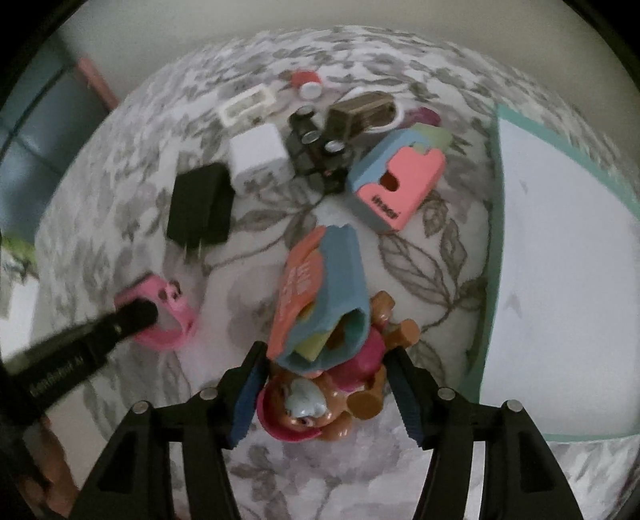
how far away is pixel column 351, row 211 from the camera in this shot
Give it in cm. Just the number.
14.6

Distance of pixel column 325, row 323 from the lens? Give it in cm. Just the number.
7.6

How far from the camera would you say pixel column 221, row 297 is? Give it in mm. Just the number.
145

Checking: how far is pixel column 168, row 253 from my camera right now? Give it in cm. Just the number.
16.2

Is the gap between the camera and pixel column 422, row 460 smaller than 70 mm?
no

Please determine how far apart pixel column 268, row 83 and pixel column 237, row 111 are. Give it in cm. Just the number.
9.2

